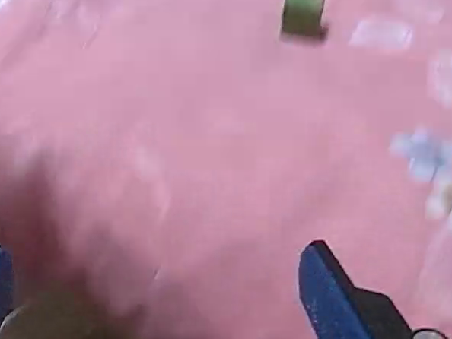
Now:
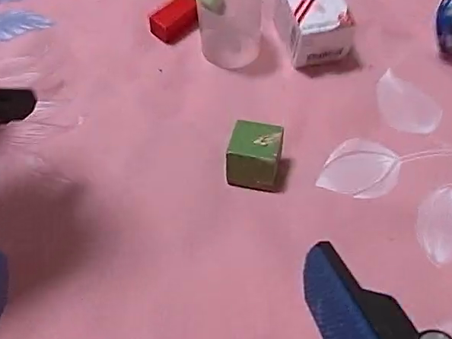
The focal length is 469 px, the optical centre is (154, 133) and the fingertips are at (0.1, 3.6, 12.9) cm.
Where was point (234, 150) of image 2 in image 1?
[289, 6]
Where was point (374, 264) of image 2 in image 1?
[397, 93]
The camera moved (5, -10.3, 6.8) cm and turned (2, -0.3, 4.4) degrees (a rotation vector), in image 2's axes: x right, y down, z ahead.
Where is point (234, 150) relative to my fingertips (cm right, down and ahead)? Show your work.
Same point in image 1: (289, 6)
Lens distortion: too large to triangulate
Depth by eye ≈ 26.7 cm
Right of the camera = (x - centre x) · depth / focal length = (234 - 154) · 26.7 / 469 = 4.6 cm
Down from the camera = (y - centre y) · depth / focal length = (150 - 133) · 26.7 / 469 = 1.0 cm
From the fingertips = (right, down, depth) - fingertips = (4.6, 1.0, 26.7) - (0.1, 3.6, 12.9) = (4.5, -2.6, 13.8) cm
Between the fingers? no
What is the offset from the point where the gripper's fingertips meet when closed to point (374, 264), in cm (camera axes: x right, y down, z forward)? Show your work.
Same point in image 1: (397, 93)
Lens distortion: too large to triangulate
Depth by eye ≈ 22.9 cm
Right of the camera ≈ 12.1 cm
Down from the camera ≈ 7.2 cm
From the fingertips = (right, down, depth) - fingertips = (12.1, 7.2, 22.9) - (0.1, 3.6, 12.9) = (12.0, 3.6, 10.0) cm
Between the fingers? no
